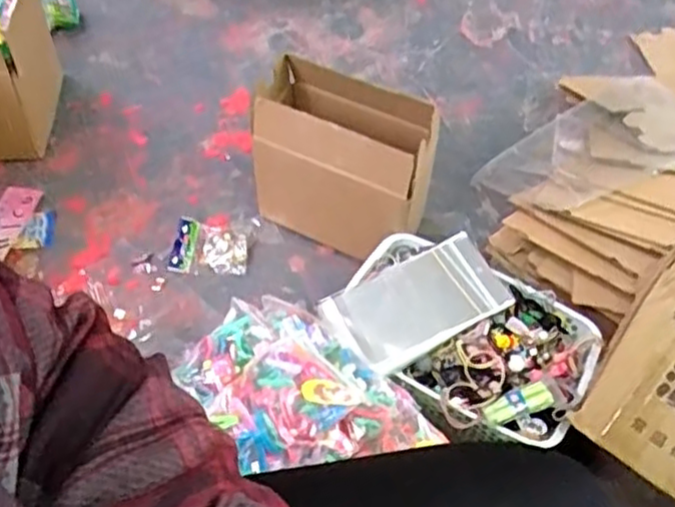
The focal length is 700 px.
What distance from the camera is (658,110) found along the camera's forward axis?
108.4 cm

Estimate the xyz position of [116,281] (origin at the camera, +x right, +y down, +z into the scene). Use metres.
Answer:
(-0.309, 0.039, 0.981)

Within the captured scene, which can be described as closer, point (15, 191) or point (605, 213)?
point (605, 213)

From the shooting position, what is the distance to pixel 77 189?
112.7cm

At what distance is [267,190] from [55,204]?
1.156ft

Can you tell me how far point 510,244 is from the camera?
1005mm

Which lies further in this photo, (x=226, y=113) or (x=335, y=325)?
(x=226, y=113)

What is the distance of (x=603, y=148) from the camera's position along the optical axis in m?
1.058

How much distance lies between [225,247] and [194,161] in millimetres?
184

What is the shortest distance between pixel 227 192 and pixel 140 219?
5.36 inches

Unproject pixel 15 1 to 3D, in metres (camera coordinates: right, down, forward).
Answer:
(-0.474, -0.371, 1.034)

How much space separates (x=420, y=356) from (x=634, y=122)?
55.2 cm

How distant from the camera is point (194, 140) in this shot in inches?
46.88

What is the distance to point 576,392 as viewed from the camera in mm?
793

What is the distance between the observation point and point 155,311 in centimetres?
93.5

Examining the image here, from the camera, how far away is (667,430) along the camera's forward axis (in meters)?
0.702

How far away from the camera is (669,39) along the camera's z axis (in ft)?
4.504

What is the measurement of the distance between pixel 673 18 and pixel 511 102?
511 mm

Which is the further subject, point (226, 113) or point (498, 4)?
point (498, 4)

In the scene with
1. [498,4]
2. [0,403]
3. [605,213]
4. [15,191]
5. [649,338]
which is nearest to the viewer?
[0,403]

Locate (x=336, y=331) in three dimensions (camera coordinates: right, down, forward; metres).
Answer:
(-0.001, 0.088, 0.795)

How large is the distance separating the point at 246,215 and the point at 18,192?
1.194 ft

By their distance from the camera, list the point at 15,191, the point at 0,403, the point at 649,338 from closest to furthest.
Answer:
the point at 0,403 → the point at 649,338 → the point at 15,191
